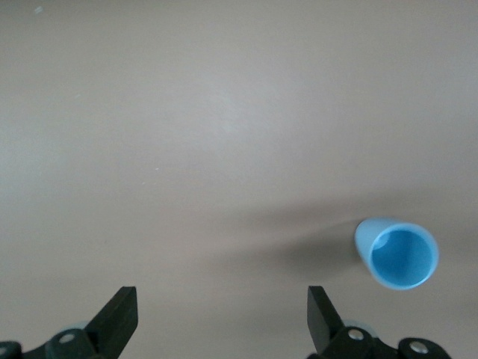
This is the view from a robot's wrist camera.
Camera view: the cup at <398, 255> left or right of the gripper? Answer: Right for the cup at <398, 255>.
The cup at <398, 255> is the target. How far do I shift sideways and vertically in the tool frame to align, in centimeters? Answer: Go 24.0 centimeters right and 6.7 centimeters down.
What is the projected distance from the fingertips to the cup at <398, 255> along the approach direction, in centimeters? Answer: Roughly 25.3 centimeters ahead of the tips.
